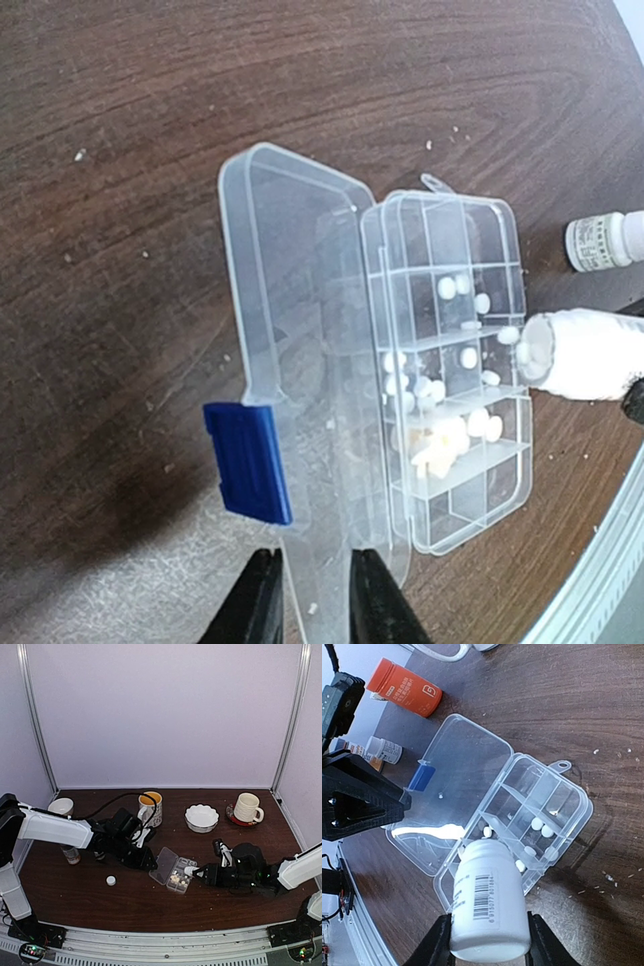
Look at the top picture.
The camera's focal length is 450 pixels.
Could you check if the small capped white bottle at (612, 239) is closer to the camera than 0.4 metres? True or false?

true

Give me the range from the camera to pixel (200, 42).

0.123 metres

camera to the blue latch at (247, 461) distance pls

0.086 metres

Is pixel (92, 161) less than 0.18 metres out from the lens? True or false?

true

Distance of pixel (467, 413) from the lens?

0.158 metres

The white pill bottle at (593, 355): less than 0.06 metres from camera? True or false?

false

